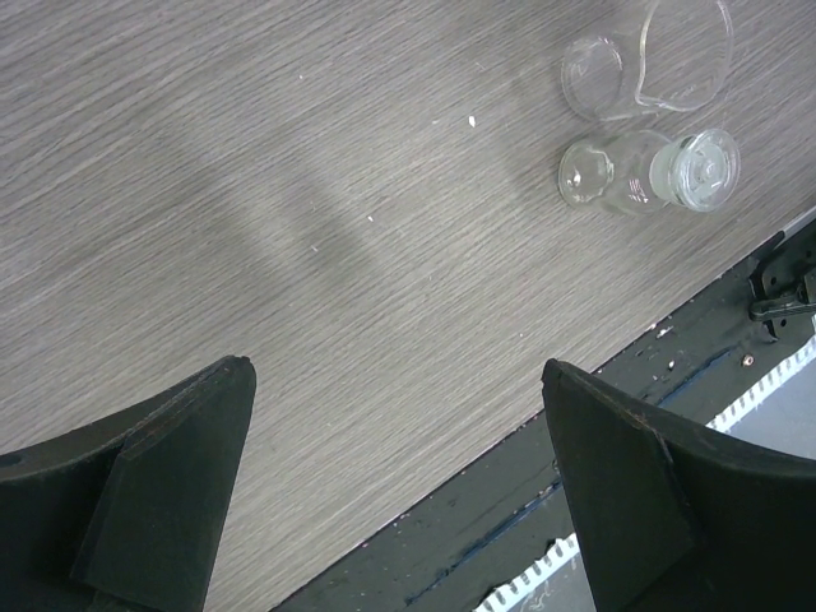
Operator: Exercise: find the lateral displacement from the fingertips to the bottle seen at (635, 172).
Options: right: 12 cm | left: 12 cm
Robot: right: 12 cm
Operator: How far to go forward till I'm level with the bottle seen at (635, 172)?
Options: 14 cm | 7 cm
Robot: 14 cm
